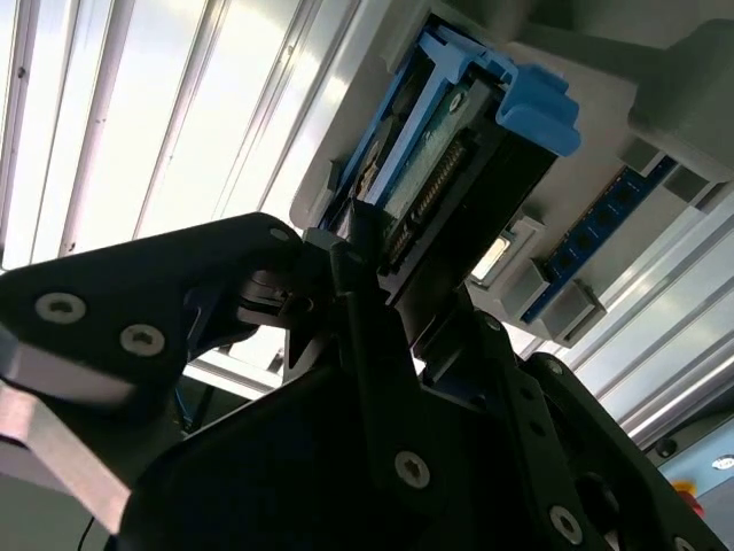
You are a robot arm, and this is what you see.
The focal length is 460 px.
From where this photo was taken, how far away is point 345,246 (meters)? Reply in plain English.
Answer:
Roughly 0.119 metres.
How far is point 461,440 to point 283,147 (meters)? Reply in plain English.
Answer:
0.212 metres or so.
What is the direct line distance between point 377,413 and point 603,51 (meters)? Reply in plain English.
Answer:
Just about 0.138 metres.
